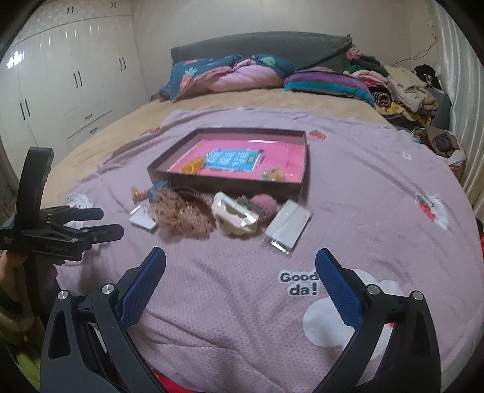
Question: how wide the white clip located at (234, 217) is, in centimeters?
Answer: ~4.3 cm.

Question: Roughly how long would you say the white clip located at (234, 217) is, in centimeters?
Answer: ~7.1 cm.

Question: How far does the camera sit from the shallow dark box located at (283, 191), in centimeters?
Answer: ~27.5 cm.

Question: Can you measure the shallow dark box located at (283, 191) to the white clip located at (234, 217), in centimeters?
Answer: ~8.7 cm.

